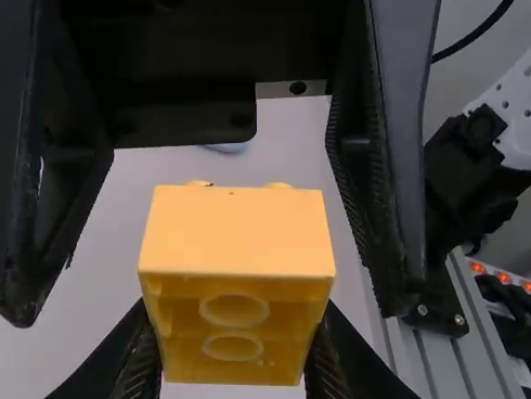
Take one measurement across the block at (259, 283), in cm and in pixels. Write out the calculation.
Actual size: about 3.0 cm
Endpoints: (139, 280), (330, 285)
Apparent size = sqrt((330 - 139)^2 + (285 - 280)^2) = 191 px
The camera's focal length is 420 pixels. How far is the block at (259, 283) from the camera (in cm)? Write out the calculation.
Depth = focal length * actual size / apparent size = 420 * 3.0 / 191 = 6.6 cm
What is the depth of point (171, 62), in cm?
13.0
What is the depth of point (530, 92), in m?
0.331
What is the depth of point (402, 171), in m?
0.081
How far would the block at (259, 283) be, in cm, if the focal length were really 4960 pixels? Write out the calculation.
Depth = focal length * actual size / apparent size = 4960 * 3.0 / 191 = 77.9 cm
